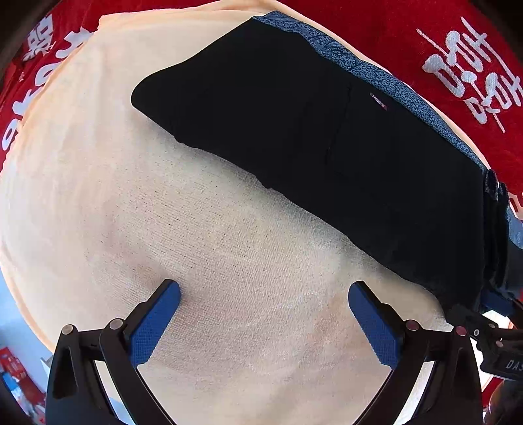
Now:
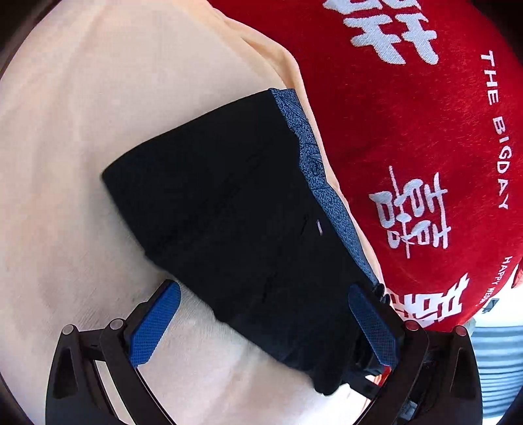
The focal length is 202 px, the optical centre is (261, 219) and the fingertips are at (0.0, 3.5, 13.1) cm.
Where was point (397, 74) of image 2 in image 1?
out of view
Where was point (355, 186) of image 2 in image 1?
[402, 64]
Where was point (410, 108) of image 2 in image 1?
out of view
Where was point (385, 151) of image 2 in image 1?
[399, 17]
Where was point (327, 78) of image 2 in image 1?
out of view
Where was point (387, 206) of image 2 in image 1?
[445, 70]
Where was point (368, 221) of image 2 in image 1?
[442, 99]
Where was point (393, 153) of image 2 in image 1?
[408, 15]
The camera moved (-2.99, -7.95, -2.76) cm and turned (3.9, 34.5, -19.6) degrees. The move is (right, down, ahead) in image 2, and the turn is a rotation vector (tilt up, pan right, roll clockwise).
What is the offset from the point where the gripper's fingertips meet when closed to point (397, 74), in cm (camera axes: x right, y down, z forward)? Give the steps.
In image 1: out of view, so can't triangulate
Depth by eye ≈ 14.2 cm
Right of the camera ≈ 15.3 cm
Down from the camera ≈ -16.4 cm
Offset = (right, down, depth) − fingertips = (15.3, -16.4, 14.2) − (0.0, 3.5, 13.1) = (15.3, -19.9, 1.1) cm
Between the fingers? no
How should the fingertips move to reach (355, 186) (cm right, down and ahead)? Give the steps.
In image 1: (402, 64)
Lens distortion: too large to triangulate
Depth by eye ≈ 27.3 cm
Right of the camera ≈ 14.0 cm
Down from the camera ≈ -4.9 cm
Offset = (right, down, depth) − fingertips = (14.0, -4.9, 27.3) − (0.0, 3.5, 13.1) = (14.0, -8.4, 14.2) cm
Between the fingers? no
